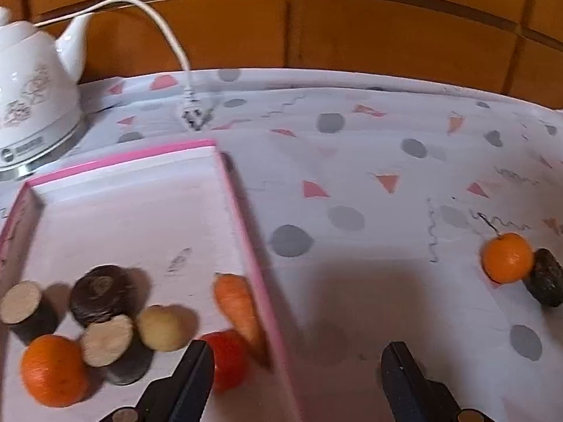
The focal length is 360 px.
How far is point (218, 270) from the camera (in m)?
0.23
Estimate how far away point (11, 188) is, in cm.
29.1
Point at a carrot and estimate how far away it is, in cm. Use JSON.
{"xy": [241, 307], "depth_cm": 19.4}
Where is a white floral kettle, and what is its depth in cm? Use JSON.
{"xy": [15, 104], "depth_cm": 26.4}
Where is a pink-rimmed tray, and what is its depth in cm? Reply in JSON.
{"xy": [9, 266], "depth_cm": 20.9}
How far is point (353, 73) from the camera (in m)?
0.47
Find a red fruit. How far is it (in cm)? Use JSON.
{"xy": [228, 357], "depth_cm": 16.7}
